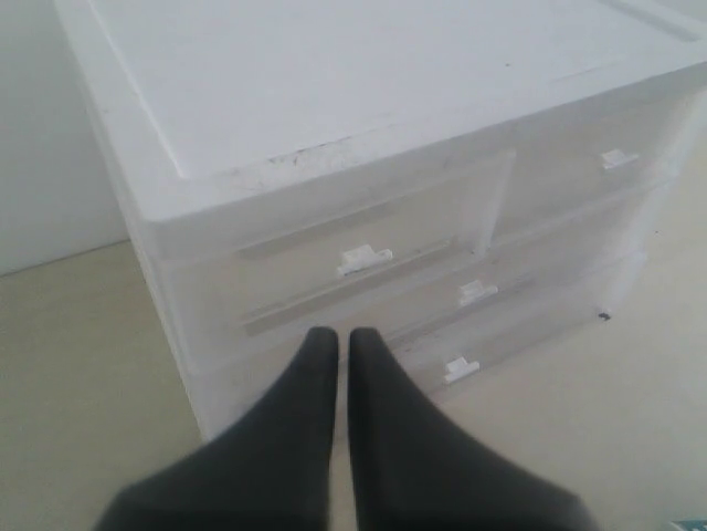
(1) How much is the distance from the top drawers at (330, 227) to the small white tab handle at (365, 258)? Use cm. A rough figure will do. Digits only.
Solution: 3
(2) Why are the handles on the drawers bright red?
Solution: The handles aren't red; they are white.
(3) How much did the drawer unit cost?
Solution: Can't tell from the photo
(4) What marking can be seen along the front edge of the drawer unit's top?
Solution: Small dark scuffs or specks
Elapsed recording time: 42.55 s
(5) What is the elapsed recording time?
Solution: 42.55 s
